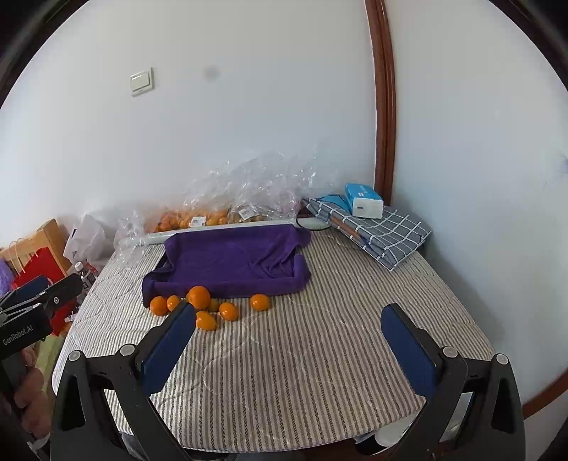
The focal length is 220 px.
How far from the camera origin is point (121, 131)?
1.695ft

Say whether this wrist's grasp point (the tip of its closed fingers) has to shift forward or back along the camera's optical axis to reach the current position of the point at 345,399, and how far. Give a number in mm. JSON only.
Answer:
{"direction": "forward", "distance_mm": 105}

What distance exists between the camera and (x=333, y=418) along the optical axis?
21.3 centimetres

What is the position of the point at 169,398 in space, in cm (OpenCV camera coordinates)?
(-17.7, 23.6, 22.9)

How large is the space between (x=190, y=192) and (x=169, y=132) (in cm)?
22.0

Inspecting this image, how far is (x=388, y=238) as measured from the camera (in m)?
0.49

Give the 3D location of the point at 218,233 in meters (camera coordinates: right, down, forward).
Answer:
(-0.184, -0.021, 0.563)

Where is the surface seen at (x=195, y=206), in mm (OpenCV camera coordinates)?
(-300, -113, 659)

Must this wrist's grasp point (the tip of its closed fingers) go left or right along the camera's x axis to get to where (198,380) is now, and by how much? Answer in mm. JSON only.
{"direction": "left", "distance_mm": 136}

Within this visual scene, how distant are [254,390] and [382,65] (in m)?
0.91

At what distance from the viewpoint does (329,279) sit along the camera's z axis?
17.36 inches

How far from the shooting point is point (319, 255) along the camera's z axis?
20.06 inches

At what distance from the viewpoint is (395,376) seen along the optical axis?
0.25 meters

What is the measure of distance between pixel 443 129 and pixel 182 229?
2.523 feet

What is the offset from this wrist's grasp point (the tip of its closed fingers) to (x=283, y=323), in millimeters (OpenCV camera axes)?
(-9, 104, 228)

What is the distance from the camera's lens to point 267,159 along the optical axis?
669 mm

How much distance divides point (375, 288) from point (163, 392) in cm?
42.8

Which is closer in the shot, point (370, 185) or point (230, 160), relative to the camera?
point (230, 160)

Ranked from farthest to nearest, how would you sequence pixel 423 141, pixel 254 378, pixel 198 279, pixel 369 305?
pixel 423 141
pixel 198 279
pixel 369 305
pixel 254 378

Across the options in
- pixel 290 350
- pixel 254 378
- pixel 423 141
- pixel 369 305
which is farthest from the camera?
pixel 423 141

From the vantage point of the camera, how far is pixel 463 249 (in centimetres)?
41.6

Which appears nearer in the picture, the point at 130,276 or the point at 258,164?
the point at 130,276

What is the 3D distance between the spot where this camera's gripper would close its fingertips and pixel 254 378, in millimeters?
222

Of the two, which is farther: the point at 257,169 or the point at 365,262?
the point at 257,169

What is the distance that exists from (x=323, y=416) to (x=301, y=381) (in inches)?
2.53

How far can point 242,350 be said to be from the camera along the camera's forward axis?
0.31 m

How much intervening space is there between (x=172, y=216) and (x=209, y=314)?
45.3cm
